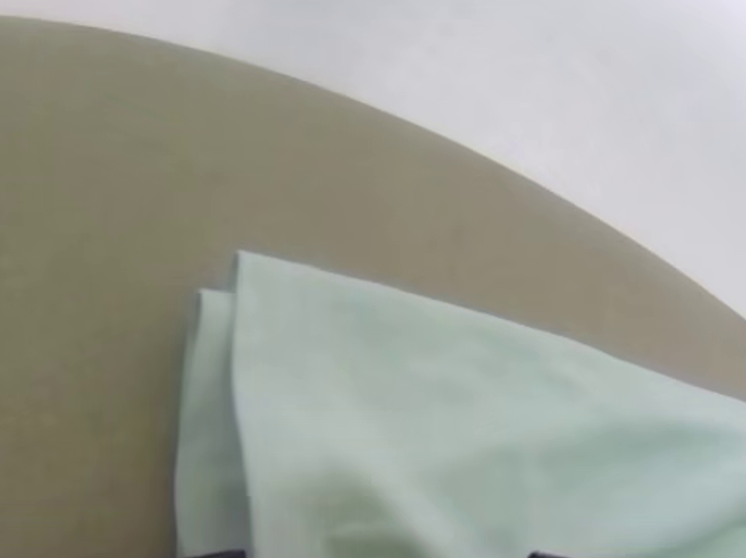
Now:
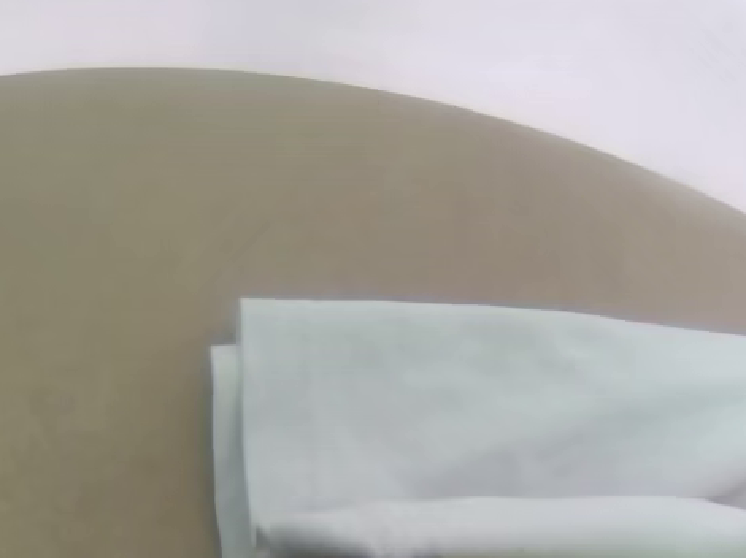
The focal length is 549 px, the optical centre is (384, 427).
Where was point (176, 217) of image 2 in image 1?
[173, 177]
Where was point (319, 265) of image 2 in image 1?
[314, 251]
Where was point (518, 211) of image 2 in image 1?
[507, 243]
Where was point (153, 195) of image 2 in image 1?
[152, 153]
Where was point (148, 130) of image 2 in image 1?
[158, 96]
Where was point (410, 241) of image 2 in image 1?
[405, 248]
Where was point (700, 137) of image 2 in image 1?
[662, 224]
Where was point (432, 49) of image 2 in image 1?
[423, 106]
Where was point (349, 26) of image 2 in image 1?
[351, 69]
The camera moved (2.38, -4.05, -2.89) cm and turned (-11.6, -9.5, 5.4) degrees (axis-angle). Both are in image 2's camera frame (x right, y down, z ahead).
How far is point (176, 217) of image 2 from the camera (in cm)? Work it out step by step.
In image 1: (173, 177)
Lens distortion: too large to triangulate
Depth: about 20.5 cm
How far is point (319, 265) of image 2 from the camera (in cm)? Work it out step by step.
In image 1: (314, 251)
Lens distortion: too large to triangulate
Depth: about 21.7 cm
